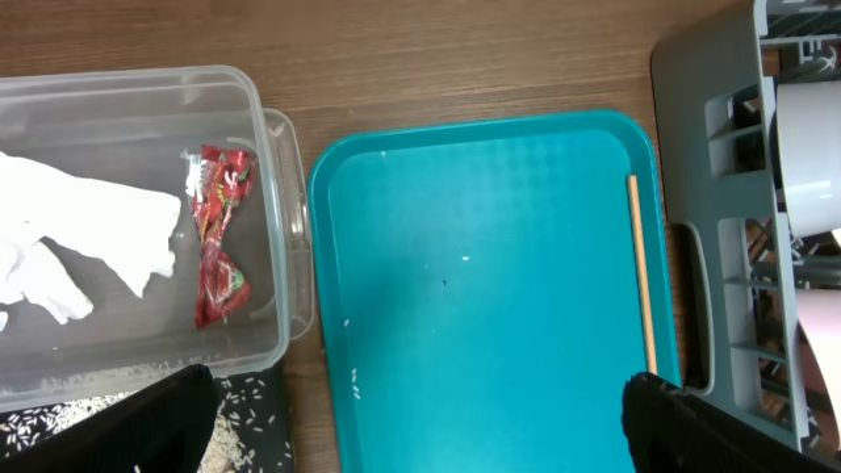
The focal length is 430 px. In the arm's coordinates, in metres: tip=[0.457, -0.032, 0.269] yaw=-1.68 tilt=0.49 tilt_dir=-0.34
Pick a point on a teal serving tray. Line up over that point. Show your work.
Teal serving tray: at (500, 289)
Spot straight below the gripper: (382, 283)
Offset right in the picture ≈ 0.101 m
Offset up in the picture ≈ -0.006 m
Picture right, in the arm's axes = (cos(yaw), sin(yaw)) = (cos(-1.68), sin(-1.68)) = (-0.109, -0.994)
Picture up, in the arm's axes = (-sin(yaw), cos(yaw)) = (0.994, -0.109)
Move = offset right · picture right + offset up · picture up = 0.101 · (-0.109, -0.994) + (-0.006) · (0.994, -0.109) = (-0.017, -0.100) m
New position = tip + move = (0.457, -0.032) + (-0.017, -0.100) = (0.440, -0.132) m
Length of the move = √((-0.017)² + (-0.100)²) = 0.101 m
Lined up before the move (within 0.02 m)? 0.101 ≥ 0.02, so no
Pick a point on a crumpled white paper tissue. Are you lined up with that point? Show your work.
Crumpled white paper tissue: at (79, 243)
Spot straight below the gripper: (382, 283)
Offset right in the picture ≈ -0.222 m
Offset up in the picture ≈ 0.031 m
Picture right, in the arm's axes = (cos(yaw), sin(yaw)) = (cos(-1.68), sin(-1.68)) = (-0.109, -0.994)
Picture up, in the arm's axes = (-sin(yaw), cos(yaw)) = (0.994, -0.109)
Move = offset right · picture right + offset up · picture up = -0.222 · (-0.109, -0.994) + 0.031 · (0.994, -0.109) = (0.055, 0.217) m
New position = tip + move = (0.457, -0.032) + (0.055, 0.217) = (0.512, 0.185) m
Length of the move = √(0.055² + 0.217²) = 0.224 m
Lined up (within 0.02 m)? 0.224 ≥ 0.02, so no
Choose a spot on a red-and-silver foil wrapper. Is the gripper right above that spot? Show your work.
Red-and-silver foil wrapper: at (216, 235)
Spot straight below the gripper: (382, 283)
Offset right in the picture ≈ -0.121 m
Offset up in the picture ≈ 0.038 m
Picture right, in the arm's axes = (cos(yaw), sin(yaw)) = (cos(-1.68), sin(-1.68)) = (-0.109, -0.994)
Picture up, in the arm's axes = (-sin(yaw), cos(yaw)) = (0.994, -0.109)
Move = offset right · picture right + offset up · picture up = -0.121 · (-0.109, -0.994) + 0.038 · (0.994, -0.109) = (0.051, 0.116) m
New position = tip + move = (0.457, -0.032) + (0.051, 0.116) = (0.508, 0.084) m
Length of the move = √(0.051² + 0.116²) = 0.127 m
Lined up (within 0.02 m)? 0.127 ≥ 0.02, so no
